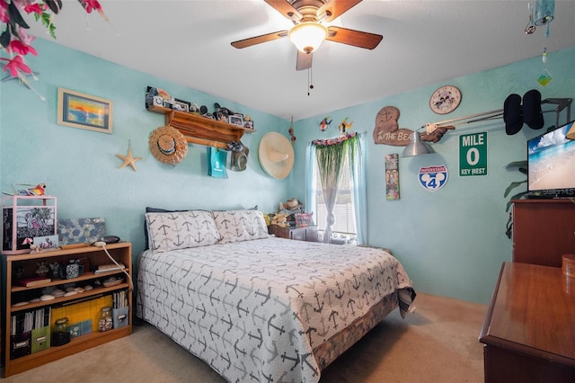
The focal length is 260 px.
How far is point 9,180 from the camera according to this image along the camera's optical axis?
78.2 inches

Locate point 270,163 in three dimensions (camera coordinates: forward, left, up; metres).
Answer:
(4.02, 0.26, 0.44)

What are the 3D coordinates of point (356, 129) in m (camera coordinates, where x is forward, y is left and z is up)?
(3.70, -0.99, 0.90)

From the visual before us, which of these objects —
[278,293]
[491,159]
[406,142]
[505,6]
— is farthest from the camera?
[406,142]

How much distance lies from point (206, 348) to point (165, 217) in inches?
53.5

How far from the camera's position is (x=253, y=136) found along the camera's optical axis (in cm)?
388

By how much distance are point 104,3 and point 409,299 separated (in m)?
3.27

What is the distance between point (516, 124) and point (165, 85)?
359 cm

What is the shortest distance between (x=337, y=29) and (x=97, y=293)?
2.70 metres

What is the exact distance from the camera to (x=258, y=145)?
3928 millimetres

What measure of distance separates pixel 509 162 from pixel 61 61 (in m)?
4.31

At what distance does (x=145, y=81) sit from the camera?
9.00 ft

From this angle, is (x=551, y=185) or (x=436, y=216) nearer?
(x=551, y=185)

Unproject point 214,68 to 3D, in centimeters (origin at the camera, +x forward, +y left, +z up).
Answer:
(266, 76, 127)

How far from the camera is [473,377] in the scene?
5.32 feet

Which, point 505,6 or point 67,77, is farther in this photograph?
point 67,77

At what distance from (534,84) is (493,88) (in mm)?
307

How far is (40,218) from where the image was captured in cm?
191

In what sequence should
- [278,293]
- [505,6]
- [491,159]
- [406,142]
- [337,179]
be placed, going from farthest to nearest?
[337,179], [406,142], [491,159], [505,6], [278,293]

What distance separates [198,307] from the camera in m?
1.72

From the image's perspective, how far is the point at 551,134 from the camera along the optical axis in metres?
1.80

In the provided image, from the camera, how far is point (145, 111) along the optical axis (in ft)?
9.04

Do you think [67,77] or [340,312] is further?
[67,77]
